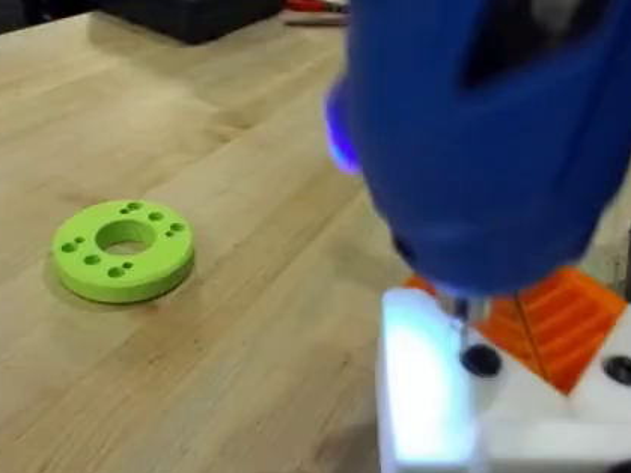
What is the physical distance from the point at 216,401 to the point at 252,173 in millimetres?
236

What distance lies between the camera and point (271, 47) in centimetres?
73.6

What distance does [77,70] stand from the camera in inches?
23.71

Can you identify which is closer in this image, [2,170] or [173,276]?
[173,276]

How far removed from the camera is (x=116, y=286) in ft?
1.148

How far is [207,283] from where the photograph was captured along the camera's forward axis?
0.388 metres

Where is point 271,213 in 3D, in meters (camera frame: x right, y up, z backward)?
(-0.036, 0.019, -0.458)

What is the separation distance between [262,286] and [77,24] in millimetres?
492

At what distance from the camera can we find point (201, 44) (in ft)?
2.318

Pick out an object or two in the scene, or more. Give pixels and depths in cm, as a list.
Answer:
- green disc (124,249): 40.0 cm

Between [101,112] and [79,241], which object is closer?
[79,241]

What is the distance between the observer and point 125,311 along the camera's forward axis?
35.9cm

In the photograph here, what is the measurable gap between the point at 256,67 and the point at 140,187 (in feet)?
0.944

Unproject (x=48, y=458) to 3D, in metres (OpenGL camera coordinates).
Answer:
(-0.130, -0.109, -0.282)

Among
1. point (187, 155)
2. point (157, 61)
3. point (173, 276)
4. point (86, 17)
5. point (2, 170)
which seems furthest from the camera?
point (86, 17)

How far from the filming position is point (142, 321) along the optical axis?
0.355 metres

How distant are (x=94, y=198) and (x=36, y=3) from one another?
8.263 feet

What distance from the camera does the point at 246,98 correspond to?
611mm
